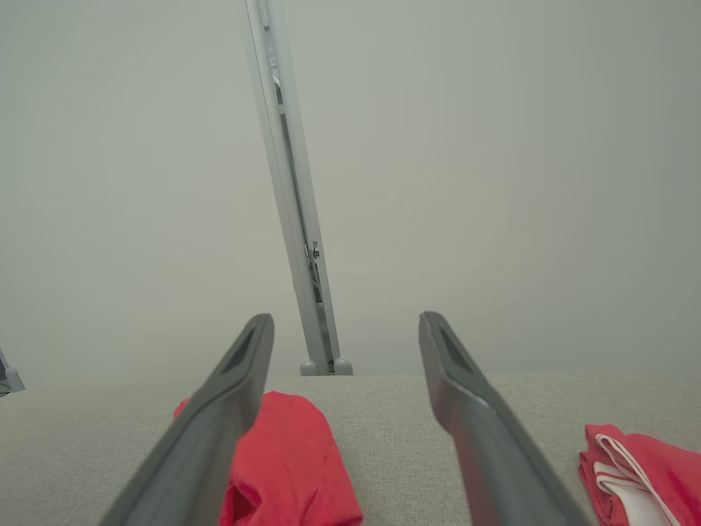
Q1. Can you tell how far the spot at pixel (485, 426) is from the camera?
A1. 6.9 cm

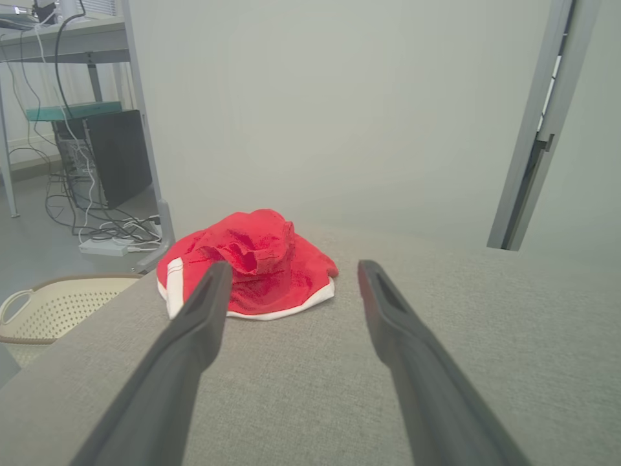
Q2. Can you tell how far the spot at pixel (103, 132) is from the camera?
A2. 151.9 cm

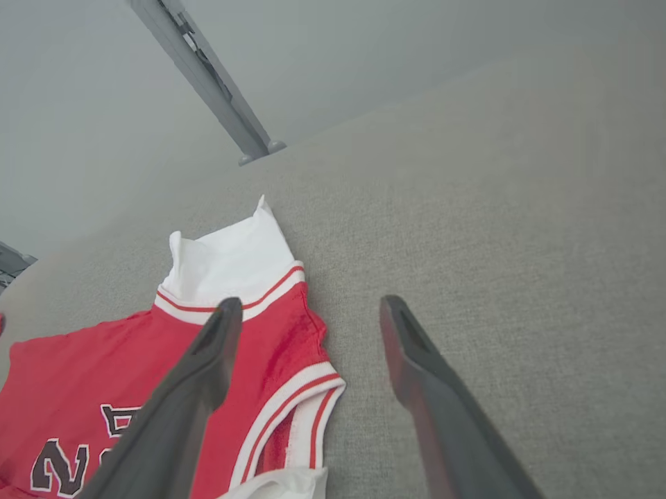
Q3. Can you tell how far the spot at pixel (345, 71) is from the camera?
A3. 59.9 cm

